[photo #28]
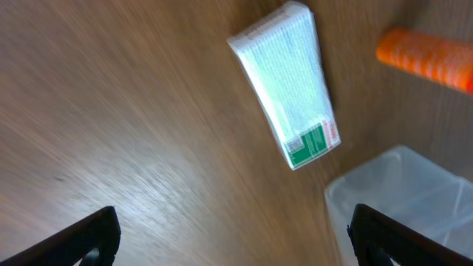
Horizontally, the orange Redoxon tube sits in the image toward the right.
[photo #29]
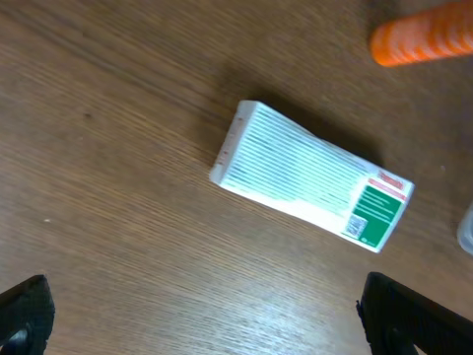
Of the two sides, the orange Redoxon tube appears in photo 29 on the right.
